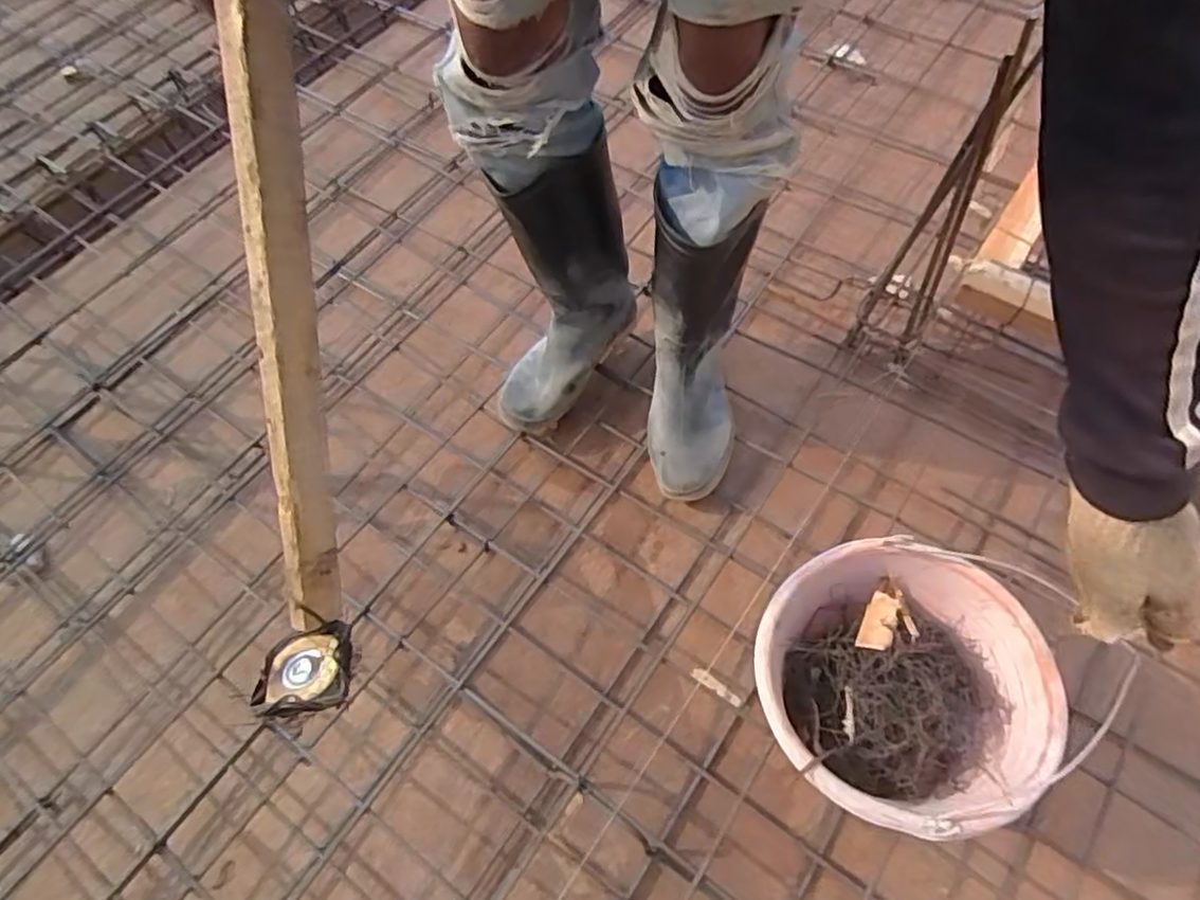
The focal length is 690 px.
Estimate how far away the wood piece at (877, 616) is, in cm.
64.8
